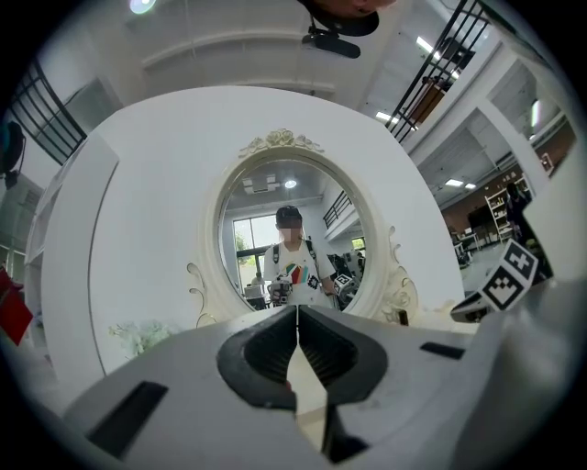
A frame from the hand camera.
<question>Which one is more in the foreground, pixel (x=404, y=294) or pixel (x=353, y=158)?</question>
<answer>pixel (x=404, y=294)</answer>
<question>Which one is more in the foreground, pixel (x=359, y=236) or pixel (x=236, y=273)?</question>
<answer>pixel (x=236, y=273)</answer>
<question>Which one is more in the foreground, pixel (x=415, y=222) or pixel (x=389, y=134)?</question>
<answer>pixel (x=415, y=222)</answer>
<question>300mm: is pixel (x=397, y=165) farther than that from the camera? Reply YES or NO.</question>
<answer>YES</answer>
